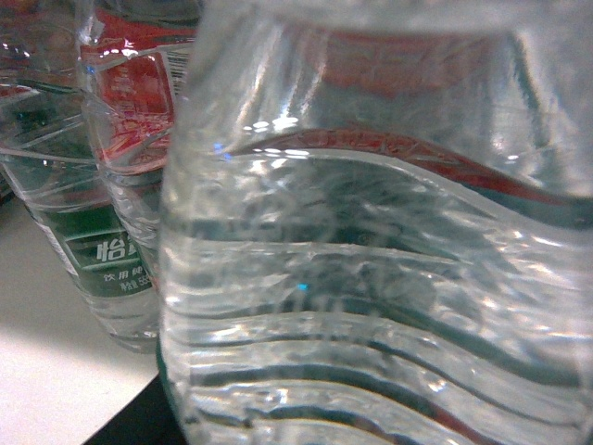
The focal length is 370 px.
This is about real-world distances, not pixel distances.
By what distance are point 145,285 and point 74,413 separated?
87 mm

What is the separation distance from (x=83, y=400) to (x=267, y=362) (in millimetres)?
179

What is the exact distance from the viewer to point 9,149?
0.452 ft

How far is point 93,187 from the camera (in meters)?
0.146

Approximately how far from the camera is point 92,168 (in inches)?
5.52

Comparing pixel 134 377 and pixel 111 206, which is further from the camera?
pixel 134 377

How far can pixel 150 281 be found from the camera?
0.183 m

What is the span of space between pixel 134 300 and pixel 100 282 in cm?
2.0

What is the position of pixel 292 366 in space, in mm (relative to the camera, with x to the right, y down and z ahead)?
(-2, 31, 85)

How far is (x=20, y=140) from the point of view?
0.436ft

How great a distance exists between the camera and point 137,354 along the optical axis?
0.226 metres

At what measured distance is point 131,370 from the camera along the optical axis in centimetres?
21.8

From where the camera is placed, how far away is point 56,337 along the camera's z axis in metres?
0.237

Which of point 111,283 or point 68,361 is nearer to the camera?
point 111,283

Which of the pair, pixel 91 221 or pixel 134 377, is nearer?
pixel 91 221

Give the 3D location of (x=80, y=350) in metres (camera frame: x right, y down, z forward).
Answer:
(-0.139, 0.074, 0.229)

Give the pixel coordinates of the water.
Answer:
(371, 279)

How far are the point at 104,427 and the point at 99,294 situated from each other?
0.461 feet
